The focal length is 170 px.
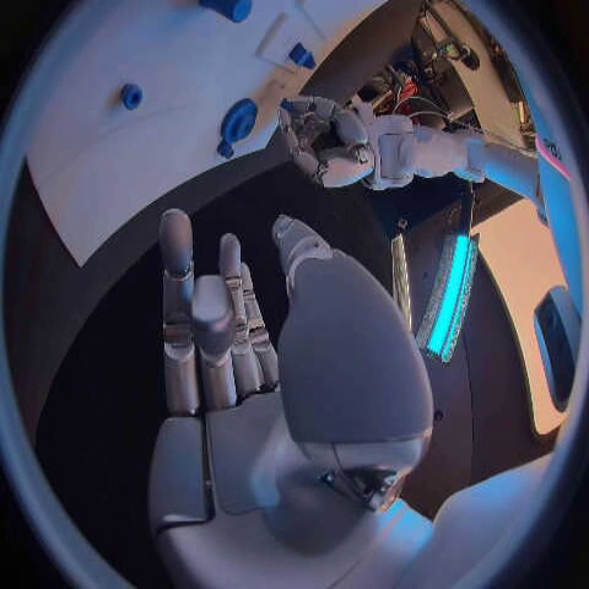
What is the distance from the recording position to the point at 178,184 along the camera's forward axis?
18.8cm

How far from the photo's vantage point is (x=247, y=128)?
0.20 m

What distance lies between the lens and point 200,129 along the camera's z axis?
14.6 cm

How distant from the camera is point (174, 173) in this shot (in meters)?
0.17

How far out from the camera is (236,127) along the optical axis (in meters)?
0.18

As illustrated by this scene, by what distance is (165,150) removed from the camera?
12.4 centimetres
